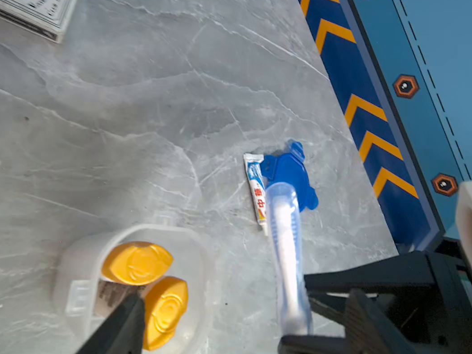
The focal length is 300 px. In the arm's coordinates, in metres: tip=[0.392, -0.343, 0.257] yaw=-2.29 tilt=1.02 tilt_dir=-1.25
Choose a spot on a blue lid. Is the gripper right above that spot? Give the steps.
Blue lid: at (282, 168)
Going straight down, the gripper lands at: (121, 284)
Offset right in the picture: about 0.248 m
Offset up in the picture: about 0.130 m
Picture right, in the arm's axes = (cos(yaw), sin(yaw)) = (cos(-2.29), sin(-2.29)) = (-0.659, -0.752)
Picture up, in the arm's axes = (-sin(yaw), cos(yaw)) = (0.752, -0.659)
Move = offset right * picture right + offset up * picture up = 0.248 * (-0.659, -0.752) + 0.130 * (0.752, -0.659) = (-0.066, -0.272) m
Target = tip + move = (0.392, -0.343) + (-0.066, -0.272) = (0.326, -0.615) m
Distance to move = sqrt((-0.066)^2 + (-0.272)^2) = 0.280 m
Lined up (within 0.02 m)? 0.280 >= 0.02, so no
